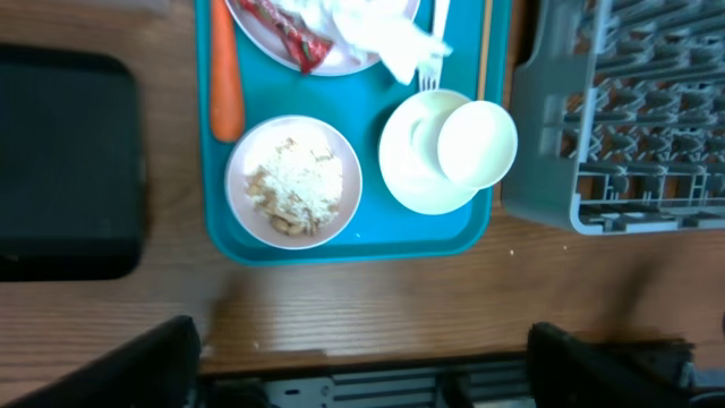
If a crop mistakenly cut the orange carrot out of the photo, which half was kept, left or right?
Right.
Which side of the gripper, from the camera's view, would an incorrect description put the orange carrot on, right or left?
Right.
On which side of the red snack wrapper, right or left as the camera sees it, should a brace go so it doesn't tip when the gripper pulls it sideways?
Right.
After the wrist spins the camera 180 degrees about its viewing axis, where does the white bowl at (247, 163) appear, left or right?
Right.
